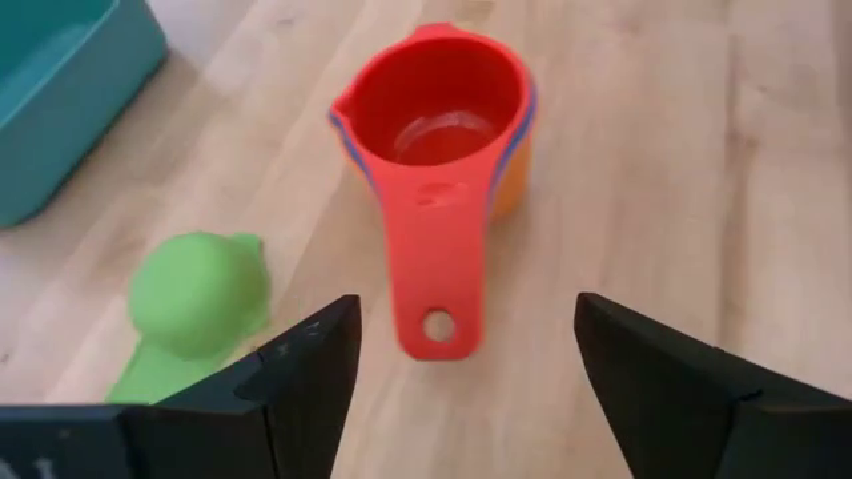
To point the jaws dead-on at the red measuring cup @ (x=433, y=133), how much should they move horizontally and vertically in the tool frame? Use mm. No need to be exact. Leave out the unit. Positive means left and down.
(9, -34)
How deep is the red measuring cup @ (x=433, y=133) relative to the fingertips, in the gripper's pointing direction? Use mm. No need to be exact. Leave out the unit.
121
